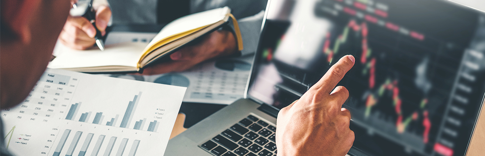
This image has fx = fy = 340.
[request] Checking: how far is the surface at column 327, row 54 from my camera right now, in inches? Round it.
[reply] about 14 inches
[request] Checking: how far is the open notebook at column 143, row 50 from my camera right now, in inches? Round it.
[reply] about 18 inches
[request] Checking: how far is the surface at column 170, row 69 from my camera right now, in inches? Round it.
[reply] about 19 inches
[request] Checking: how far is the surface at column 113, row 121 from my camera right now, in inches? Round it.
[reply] about 13 inches
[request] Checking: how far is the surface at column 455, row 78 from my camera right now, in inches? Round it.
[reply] about 12 inches
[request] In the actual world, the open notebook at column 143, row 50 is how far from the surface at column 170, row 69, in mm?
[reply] about 46 millimeters
